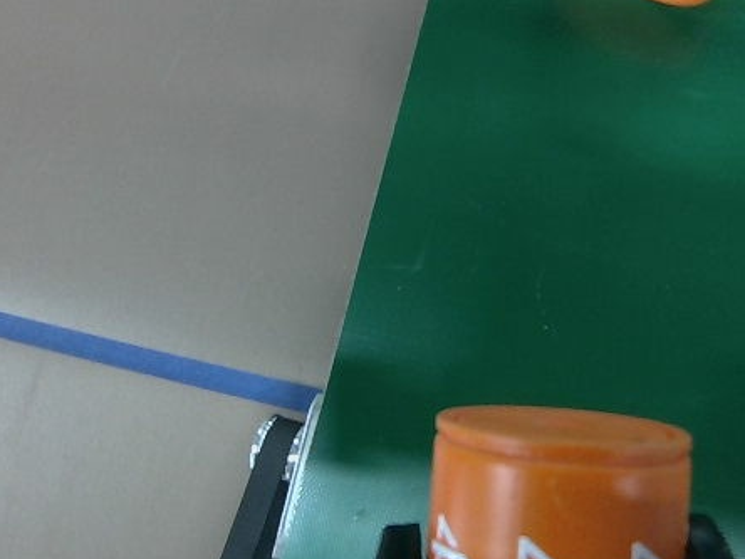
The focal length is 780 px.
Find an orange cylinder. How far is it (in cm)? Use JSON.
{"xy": [557, 504], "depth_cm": 12.6}
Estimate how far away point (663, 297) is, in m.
0.21
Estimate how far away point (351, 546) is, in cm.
21.6
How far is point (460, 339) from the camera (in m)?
0.22
